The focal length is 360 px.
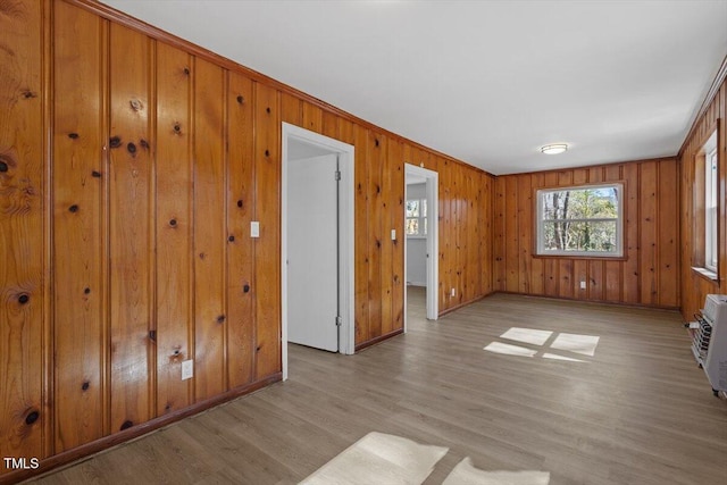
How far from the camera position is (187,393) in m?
2.32

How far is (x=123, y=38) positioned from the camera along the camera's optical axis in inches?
79.1

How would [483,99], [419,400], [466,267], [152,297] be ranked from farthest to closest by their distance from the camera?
[466,267] > [483,99] > [419,400] > [152,297]

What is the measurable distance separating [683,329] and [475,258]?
286 cm

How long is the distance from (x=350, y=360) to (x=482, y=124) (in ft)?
9.22

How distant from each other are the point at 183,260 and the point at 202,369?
75cm

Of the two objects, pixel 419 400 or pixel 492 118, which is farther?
pixel 492 118

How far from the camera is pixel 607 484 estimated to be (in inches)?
66.8

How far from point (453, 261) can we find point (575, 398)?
3109mm

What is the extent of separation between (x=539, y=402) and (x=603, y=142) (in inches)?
144

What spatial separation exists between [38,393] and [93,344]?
11.4 inches

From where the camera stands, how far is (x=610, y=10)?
193 cm

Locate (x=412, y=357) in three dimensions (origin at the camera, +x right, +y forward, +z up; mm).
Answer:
(483, 3504, -1122)

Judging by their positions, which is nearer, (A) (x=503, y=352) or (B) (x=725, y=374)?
(B) (x=725, y=374)

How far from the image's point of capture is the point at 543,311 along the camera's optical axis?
18.0ft

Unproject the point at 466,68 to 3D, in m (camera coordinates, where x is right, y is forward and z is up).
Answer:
(0.74, 2.58, 1.25)

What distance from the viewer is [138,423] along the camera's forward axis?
6.84 feet

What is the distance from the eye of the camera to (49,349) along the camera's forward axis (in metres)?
1.76

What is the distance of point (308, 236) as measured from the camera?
378 centimetres

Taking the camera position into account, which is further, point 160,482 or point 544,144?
point 544,144

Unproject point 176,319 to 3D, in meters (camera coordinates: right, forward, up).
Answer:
(-1.18, 2.26, -0.49)

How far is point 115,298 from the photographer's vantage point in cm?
199

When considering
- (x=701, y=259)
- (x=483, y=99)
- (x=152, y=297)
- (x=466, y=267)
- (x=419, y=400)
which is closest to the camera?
(x=152, y=297)
